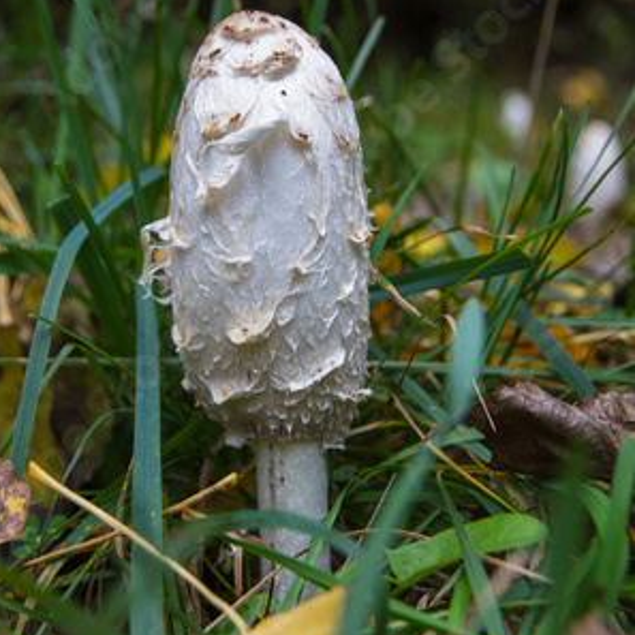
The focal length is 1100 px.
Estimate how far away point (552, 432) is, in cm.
26.0
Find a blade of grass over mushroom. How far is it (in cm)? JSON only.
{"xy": [152, 533], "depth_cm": 23.6}
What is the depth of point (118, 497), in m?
0.280
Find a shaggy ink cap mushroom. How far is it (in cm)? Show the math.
Position in the image: (268, 246)
Edge pixels: (255, 11), (302, 537)
Size in the image = √((302 − 255)² + (537 − 11)²) = 528 px
Physical size ≈ 11.9 cm
Depth = focal length × physical size / size in the image = 1100 × 11.9 / 528 = 24.8 cm
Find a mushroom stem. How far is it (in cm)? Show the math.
Position in the image: (291, 494)
Edge pixels: (283, 599), (289, 443)
Size in the image = √((289 − 283)² + (599 − 443)²) = 156 px
Physical size ≈ 3.9 cm
Depth = focal length × physical size / size in the image = 1100 × 3.9 / 156 = 27.5 cm
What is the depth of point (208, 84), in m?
0.249
